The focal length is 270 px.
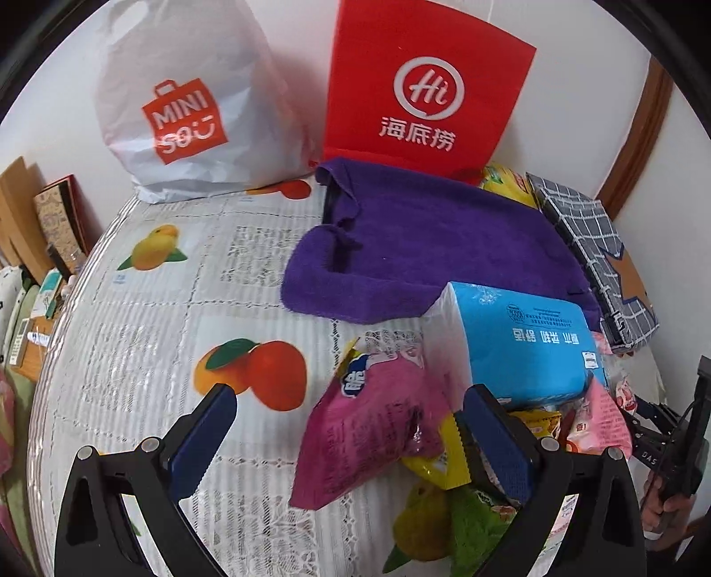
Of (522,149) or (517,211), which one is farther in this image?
(522,149)

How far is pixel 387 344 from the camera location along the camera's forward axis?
0.209 metres

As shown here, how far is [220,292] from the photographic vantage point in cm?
21.2

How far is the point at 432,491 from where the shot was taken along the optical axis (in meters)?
0.147

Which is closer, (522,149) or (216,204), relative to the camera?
(216,204)

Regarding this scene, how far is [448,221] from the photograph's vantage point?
31.8 cm

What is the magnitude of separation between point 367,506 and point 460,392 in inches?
3.64

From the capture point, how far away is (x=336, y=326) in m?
0.211

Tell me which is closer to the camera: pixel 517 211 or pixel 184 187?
pixel 184 187

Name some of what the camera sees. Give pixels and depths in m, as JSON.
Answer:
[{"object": "red paper bag", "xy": [422, 89], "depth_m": 0.231}, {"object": "pink packet", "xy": [369, 426], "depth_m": 0.116}, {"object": "white plastic bag", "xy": [186, 103], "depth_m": 0.180}, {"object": "purple towel", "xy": [422, 248], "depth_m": 0.278}, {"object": "blue tissue pack", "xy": [524, 346], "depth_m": 0.152}, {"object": "fruit-print tablecloth", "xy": [146, 355], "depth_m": 0.168}]

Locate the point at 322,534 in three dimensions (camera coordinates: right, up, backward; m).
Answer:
(-0.017, -0.136, -0.123)

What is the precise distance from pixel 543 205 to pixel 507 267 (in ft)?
0.609

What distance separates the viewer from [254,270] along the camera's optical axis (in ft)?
0.760

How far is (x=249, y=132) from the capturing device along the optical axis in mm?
231

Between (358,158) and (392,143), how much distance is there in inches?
1.89

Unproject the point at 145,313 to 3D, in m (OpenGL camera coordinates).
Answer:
(-0.177, -0.004, -0.188)

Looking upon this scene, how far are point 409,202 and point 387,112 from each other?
122mm

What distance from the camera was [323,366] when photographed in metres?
0.191
